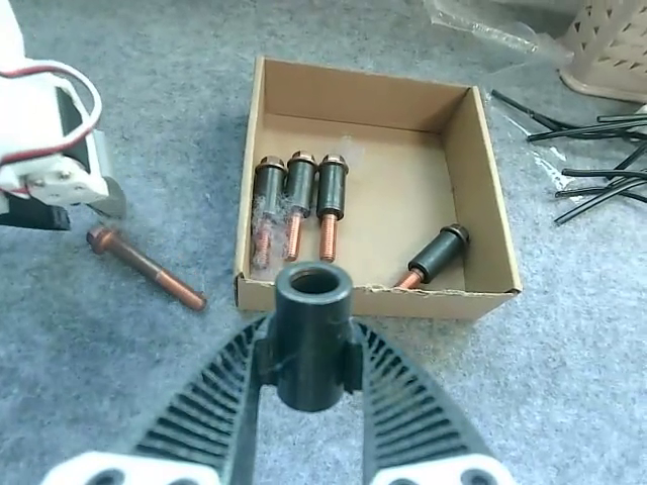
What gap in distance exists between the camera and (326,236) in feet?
0.93

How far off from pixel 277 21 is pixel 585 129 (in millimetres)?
269

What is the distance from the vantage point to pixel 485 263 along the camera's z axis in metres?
0.28

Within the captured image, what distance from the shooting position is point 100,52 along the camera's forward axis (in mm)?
331

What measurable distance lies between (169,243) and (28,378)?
9.8 cm

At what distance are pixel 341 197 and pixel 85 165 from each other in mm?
150

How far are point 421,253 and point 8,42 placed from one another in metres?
0.23

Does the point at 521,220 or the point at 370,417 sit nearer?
the point at 370,417

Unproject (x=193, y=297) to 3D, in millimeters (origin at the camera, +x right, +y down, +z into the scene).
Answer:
(-79, 31, 255)

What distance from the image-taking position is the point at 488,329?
28.9 centimetres

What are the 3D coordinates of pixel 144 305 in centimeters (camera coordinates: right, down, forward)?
(-10.6, 3.5, 25.4)

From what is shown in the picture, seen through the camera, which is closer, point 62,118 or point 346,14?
point 62,118

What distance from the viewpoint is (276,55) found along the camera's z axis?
0.36 metres

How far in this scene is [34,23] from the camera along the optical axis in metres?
0.33

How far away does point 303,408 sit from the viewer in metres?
0.12

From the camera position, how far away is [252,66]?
1.162 feet

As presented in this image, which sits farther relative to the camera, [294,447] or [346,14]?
[346,14]

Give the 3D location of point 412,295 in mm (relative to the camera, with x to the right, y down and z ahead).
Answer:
(41, 28, 241)

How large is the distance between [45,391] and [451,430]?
0.22 metres

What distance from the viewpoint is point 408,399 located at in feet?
0.31

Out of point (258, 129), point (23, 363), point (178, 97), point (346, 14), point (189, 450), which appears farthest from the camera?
point (346, 14)

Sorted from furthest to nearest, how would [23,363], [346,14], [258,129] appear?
1. [346,14]
2. [258,129]
3. [23,363]

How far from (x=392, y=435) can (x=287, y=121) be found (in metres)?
0.28
